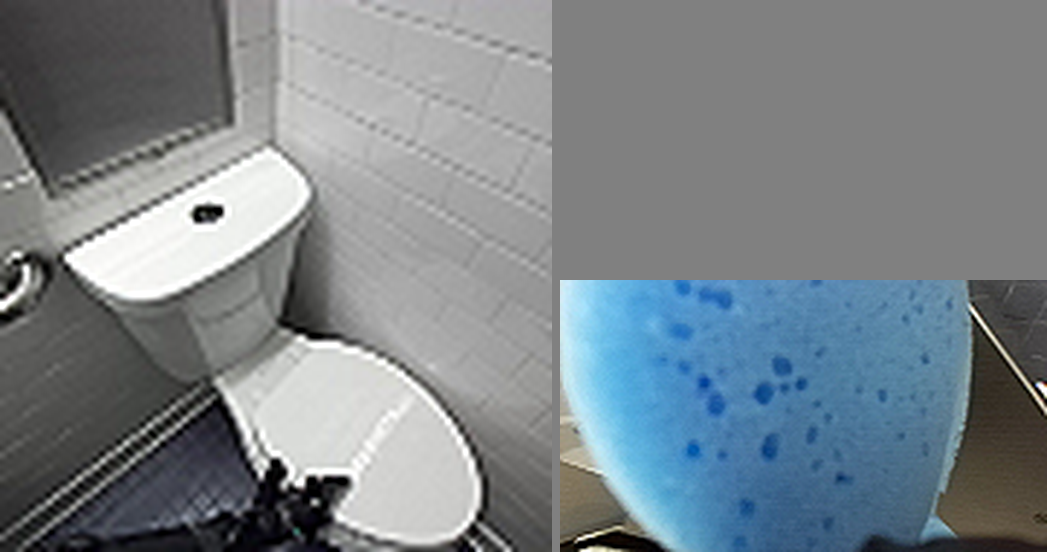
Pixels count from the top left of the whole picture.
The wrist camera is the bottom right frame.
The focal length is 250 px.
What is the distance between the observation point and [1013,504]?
0.226 m

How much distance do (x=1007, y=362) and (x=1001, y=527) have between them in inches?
6.11

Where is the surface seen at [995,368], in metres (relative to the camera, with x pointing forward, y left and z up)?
(0.201, -0.160, 0.040)

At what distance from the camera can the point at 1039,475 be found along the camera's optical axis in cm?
21.1

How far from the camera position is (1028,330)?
1.324 ft

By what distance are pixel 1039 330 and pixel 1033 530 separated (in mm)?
341

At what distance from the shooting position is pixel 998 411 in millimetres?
208

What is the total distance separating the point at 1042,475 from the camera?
21.0 centimetres

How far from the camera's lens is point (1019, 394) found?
0.200m

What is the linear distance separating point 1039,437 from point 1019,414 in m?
0.025

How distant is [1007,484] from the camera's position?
0.732 ft

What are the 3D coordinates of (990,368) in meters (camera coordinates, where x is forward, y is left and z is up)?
(0.202, -0.156, 0.040)

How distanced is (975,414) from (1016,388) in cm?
3.4

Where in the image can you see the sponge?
(773, 411)

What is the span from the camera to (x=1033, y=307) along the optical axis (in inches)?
15.39
